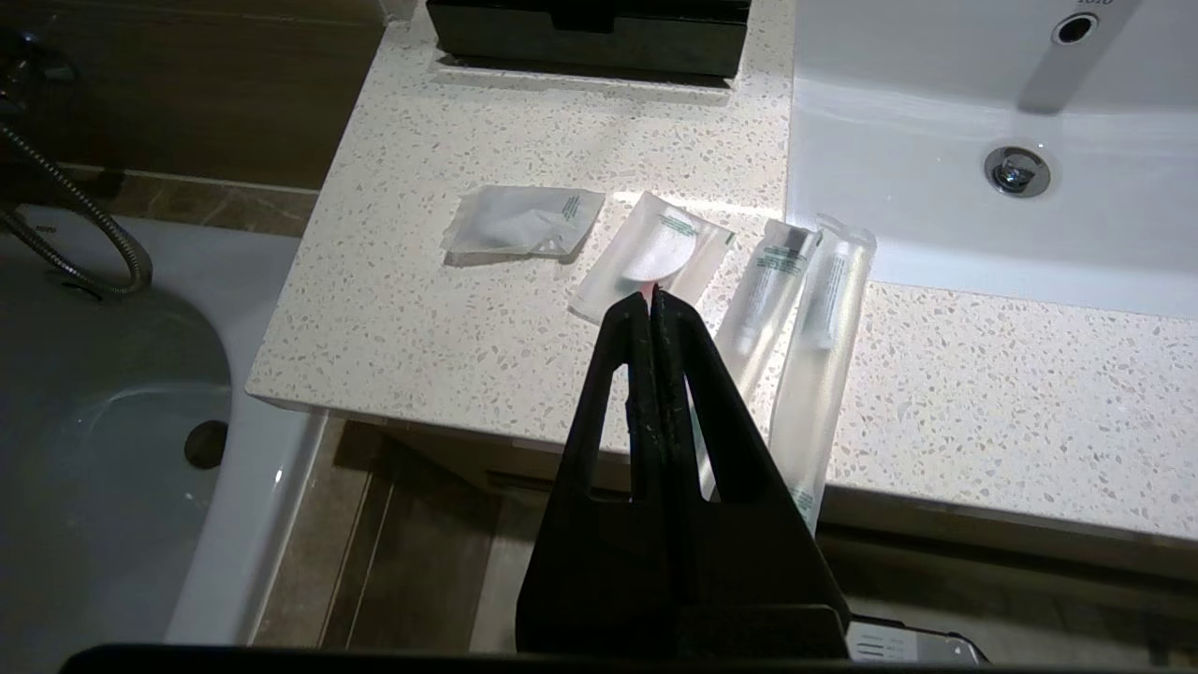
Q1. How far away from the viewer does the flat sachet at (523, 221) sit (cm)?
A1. about 38.0 cm

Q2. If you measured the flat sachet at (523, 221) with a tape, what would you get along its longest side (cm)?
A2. about 9.4 cm

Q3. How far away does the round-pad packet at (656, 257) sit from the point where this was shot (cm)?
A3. about 37.4 cm

